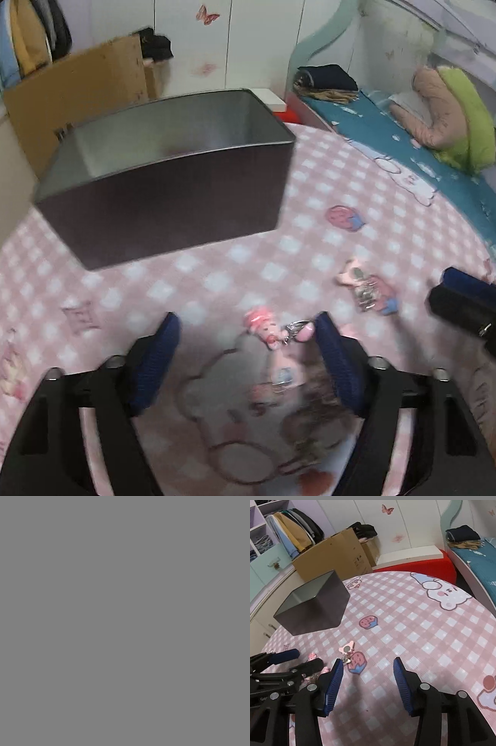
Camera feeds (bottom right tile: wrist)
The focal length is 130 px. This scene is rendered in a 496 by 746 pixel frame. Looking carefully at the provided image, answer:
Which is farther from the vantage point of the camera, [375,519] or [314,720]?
[375,519]

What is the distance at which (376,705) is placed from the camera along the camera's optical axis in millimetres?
115

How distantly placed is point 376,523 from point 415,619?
1.400 m

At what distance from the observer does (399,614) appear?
0.619 feet

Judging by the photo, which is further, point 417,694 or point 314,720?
point 417,694

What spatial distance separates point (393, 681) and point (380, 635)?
6.6 centimetres

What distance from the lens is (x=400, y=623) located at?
0.177 m

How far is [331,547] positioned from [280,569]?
0.524m

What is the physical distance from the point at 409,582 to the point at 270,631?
0.855 metres

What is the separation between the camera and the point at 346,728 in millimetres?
104

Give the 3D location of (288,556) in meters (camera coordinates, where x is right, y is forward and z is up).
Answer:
(-0.731, 0.874, 0.609)

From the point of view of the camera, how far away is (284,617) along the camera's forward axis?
218 mm

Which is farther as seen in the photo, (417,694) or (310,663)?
(310,663)

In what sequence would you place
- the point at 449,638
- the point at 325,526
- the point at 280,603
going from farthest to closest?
the point at 325,526 > the point at 280,603 > the point at 449,638

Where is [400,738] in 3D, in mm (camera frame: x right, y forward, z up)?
(27, 82, -105)

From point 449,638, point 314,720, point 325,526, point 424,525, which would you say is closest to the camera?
point 314,720

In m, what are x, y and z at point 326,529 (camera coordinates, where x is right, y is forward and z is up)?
(-0.502, 1.118, 1.065)

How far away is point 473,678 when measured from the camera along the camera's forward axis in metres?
0.093

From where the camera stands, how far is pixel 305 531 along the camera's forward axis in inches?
35.13

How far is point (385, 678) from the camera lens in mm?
133

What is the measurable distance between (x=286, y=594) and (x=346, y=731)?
976mm

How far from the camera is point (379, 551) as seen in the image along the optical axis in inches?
53.19

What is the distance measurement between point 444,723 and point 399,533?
1.518m
